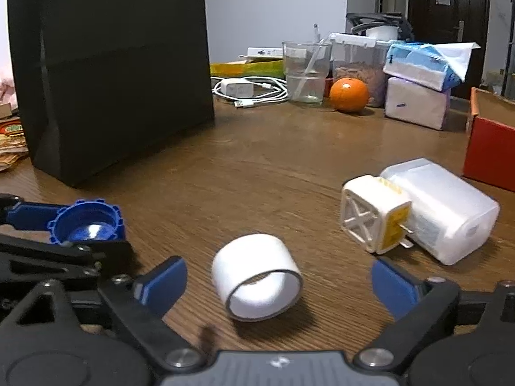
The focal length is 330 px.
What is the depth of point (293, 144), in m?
0.40
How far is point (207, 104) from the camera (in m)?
0.47
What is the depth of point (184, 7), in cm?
37.8
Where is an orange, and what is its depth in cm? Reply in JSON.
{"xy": [349, 95], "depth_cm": 50.6}
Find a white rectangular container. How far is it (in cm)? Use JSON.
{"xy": [449, 216], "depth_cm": 20.2}
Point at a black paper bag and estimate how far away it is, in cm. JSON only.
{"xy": [112, 40], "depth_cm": 29.7}
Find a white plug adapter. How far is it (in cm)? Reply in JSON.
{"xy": [376, 220], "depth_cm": 21.0}
